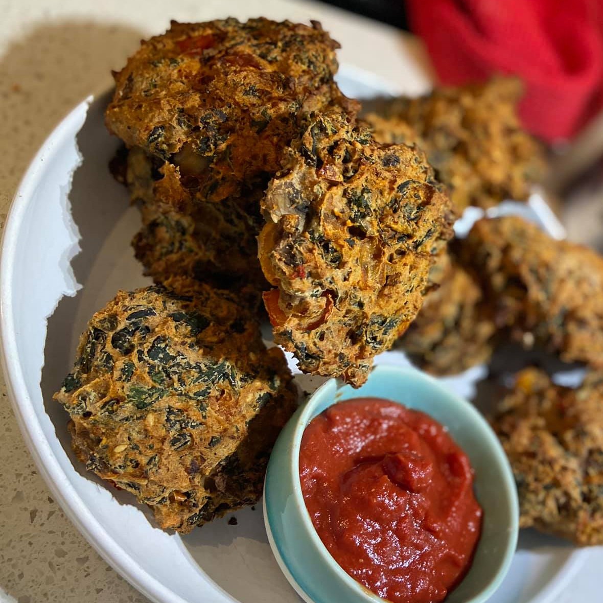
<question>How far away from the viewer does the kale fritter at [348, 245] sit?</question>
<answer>25.3cm</answer>
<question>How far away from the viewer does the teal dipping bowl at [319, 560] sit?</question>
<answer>25.9cm</answer>
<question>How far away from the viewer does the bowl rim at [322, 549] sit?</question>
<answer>25.8cm</answer>
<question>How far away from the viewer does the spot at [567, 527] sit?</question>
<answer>31.2cm</answer>
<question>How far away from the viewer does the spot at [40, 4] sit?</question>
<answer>33.9cm</answer>
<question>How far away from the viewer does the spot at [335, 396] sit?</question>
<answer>28.5cm</answer>
